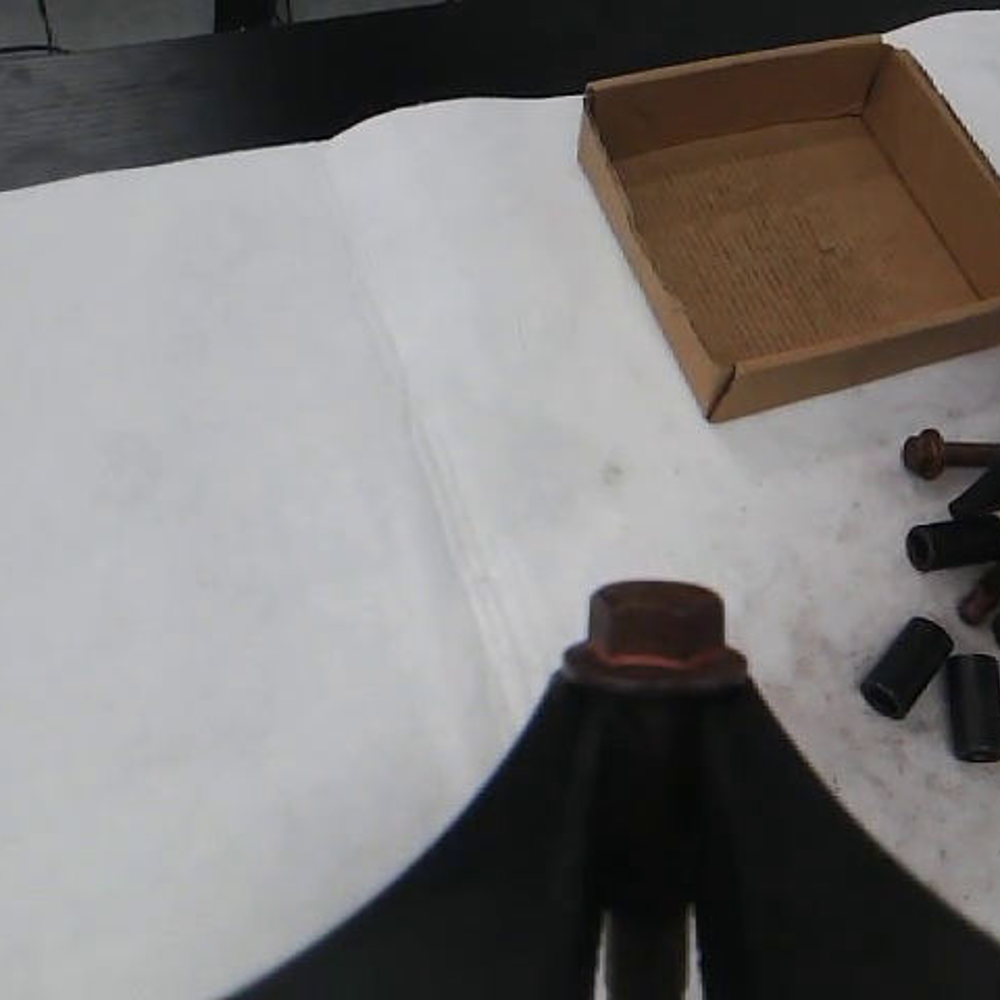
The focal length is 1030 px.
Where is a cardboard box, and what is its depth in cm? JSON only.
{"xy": [821, 234], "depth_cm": 46.7}
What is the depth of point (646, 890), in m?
0.107
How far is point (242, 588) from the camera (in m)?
0.345
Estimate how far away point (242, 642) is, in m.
0.336
